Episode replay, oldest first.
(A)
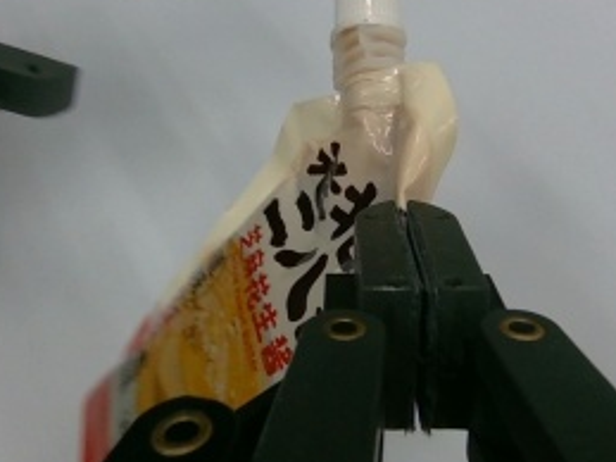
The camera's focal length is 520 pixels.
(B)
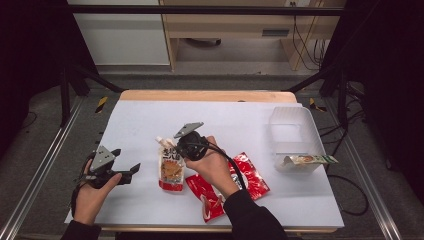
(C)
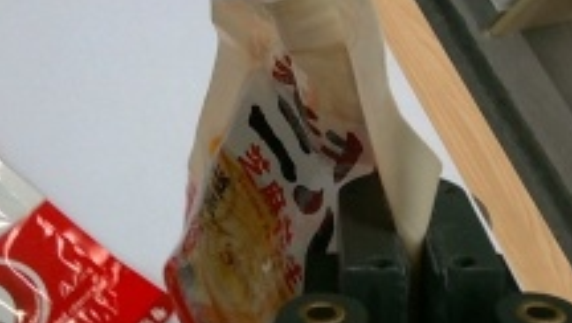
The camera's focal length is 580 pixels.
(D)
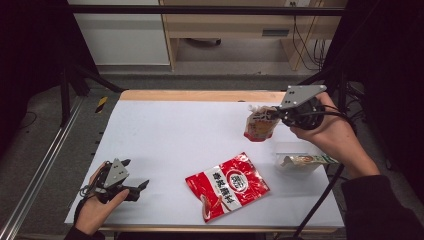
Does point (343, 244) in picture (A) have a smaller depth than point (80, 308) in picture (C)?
yes
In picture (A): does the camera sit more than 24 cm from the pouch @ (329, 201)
no
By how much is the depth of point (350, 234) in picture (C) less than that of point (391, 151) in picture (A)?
2.0 cm
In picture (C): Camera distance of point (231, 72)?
13.3 cm
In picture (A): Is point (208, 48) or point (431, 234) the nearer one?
point (431, 234)
